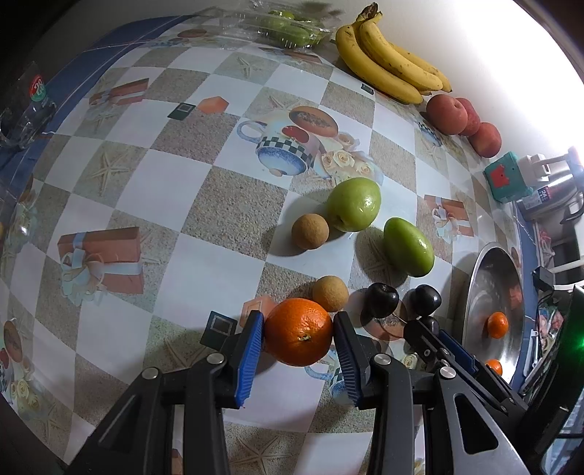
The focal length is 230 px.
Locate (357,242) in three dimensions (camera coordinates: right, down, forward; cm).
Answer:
(5.1, -1.2, 18.4)

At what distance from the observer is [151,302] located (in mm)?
131

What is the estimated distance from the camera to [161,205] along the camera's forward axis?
0.479ft

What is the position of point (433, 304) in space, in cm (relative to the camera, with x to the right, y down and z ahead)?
(12.2, 4.2, 17.0)

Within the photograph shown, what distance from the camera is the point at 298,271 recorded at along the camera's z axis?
16.5 cm

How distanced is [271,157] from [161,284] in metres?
0.135

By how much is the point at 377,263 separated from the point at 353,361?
0.407ft

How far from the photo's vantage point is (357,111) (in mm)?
221

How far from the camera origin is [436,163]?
244mm

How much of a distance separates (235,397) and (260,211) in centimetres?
13.2

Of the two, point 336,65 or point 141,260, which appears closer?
point 141,260

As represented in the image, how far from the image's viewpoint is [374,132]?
0.220 metres

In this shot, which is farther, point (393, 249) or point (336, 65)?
point (336, 65)

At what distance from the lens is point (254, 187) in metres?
0.169

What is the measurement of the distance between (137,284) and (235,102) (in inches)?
7.42

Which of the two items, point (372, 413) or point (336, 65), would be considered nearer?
point (372, 413)

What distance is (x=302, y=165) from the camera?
0.184 metres
